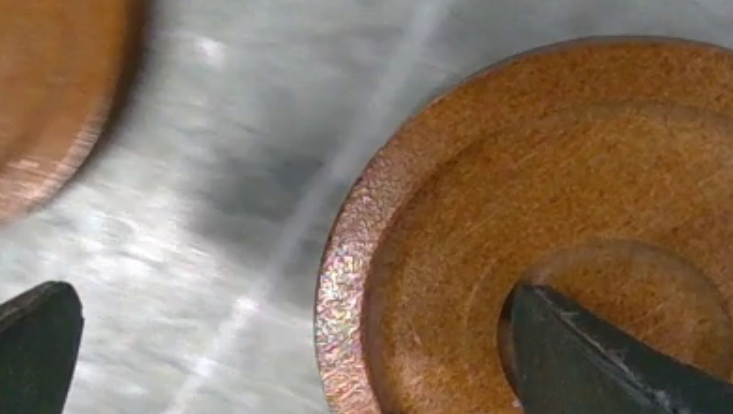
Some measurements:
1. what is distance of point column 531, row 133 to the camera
5.6 in
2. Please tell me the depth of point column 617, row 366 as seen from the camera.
4.0 in
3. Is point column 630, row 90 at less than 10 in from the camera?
yes
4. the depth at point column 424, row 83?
6.0 in
